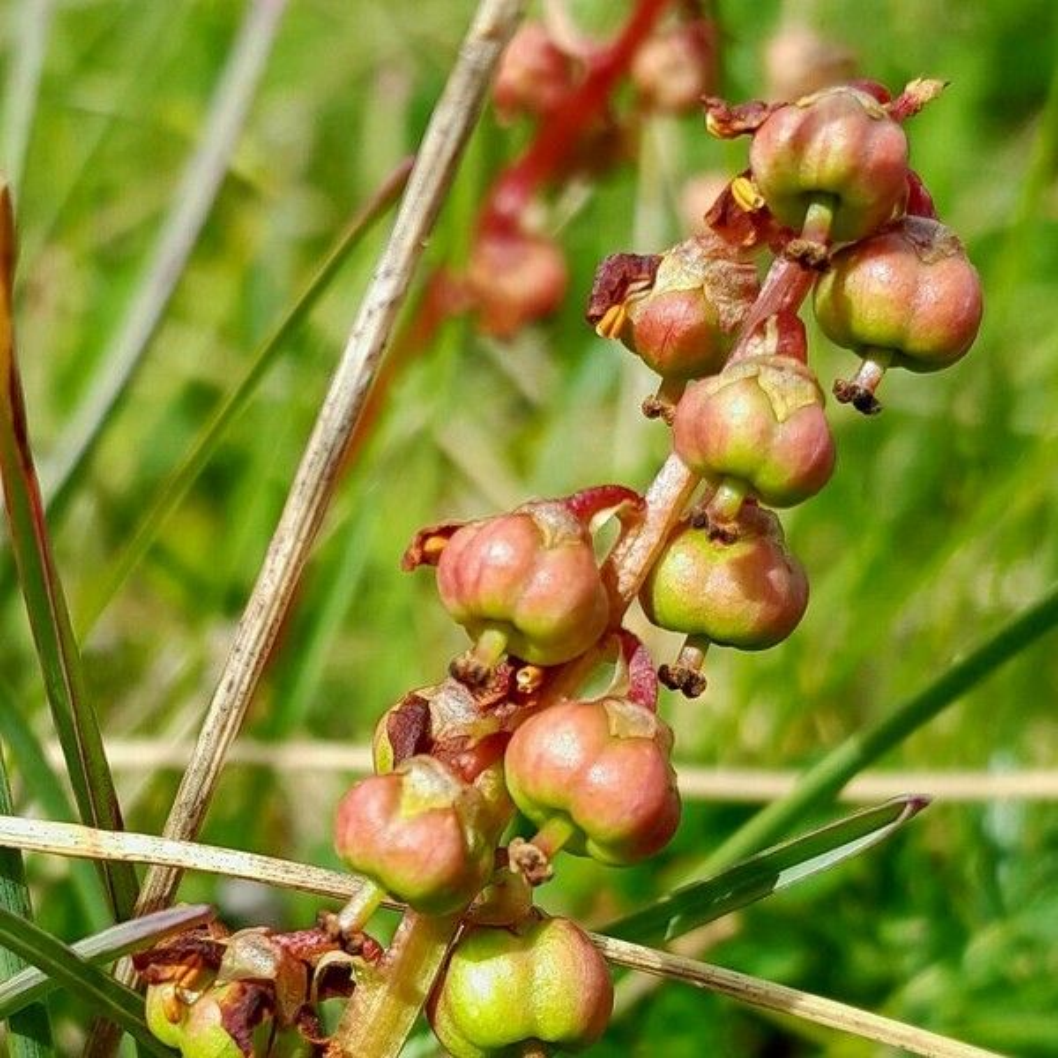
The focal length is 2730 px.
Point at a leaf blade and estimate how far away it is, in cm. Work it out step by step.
Position in the image: (766, 873)
Opposite edges: (607, 933), (924, 803)
Size in the image = √((924 - 607)² + (933 - 803)²) = 343 px
True size ≈ 1.2 cm
Depth = focal length × true size / size in the image = 2730 × 1.2 / 343 = 9.6 cm
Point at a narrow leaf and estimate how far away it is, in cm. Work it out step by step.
Position in the image: (238, 399)
Opposite edges: (80, 625), (408, 159)
Size in the image = √((408 - 80)² + (625 - 159)²) = 570 px
True size ≈ 2.5 cm
Depth = focal length × true size / size in the image = 2730 × 2.5 / 570 = 12.0 cm
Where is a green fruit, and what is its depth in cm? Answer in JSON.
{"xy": [729, 584], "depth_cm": 8.7}
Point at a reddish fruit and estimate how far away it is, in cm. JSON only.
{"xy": [596, 778], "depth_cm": 8.4}
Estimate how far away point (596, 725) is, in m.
0.085
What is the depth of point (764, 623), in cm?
8.7
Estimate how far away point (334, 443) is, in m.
0.101
